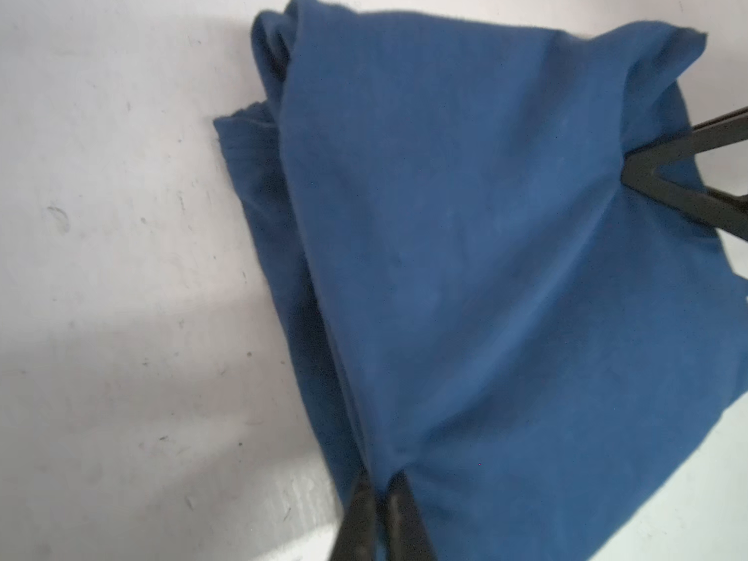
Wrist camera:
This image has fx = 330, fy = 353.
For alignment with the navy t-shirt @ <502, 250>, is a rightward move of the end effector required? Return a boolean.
True
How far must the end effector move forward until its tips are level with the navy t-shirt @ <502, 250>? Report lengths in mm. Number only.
49
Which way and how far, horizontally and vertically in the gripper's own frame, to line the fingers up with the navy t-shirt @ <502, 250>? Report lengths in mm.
right by 53, up by 43
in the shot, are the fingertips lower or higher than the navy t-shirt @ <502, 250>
Lower
